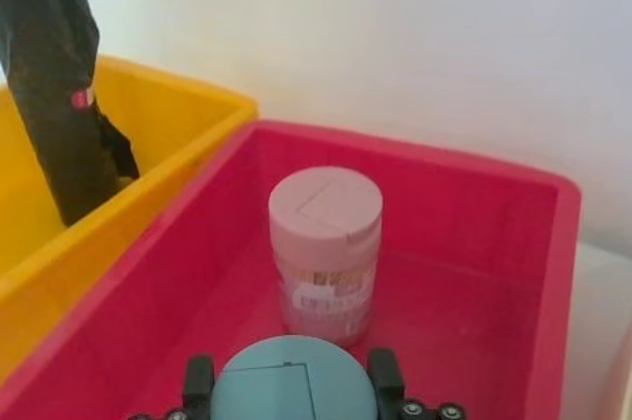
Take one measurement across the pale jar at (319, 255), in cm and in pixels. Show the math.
True span ≈ 4.5 cm
Endpoints: (274, 255), (378, 255)
Span in pixels = 378 - 274 = 104 px
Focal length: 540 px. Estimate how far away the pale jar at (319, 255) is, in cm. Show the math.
Depth = focal length * true span / span in pixels = 540 * 4.5 / 104 = 23.4 cm
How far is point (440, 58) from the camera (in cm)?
31.7
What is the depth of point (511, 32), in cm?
28.6
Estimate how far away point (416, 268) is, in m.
0.302
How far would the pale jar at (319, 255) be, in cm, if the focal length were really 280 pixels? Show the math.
Depth = focal length * true span / span in pixels = 280 * 4.5 / 104 = 12.1 cm
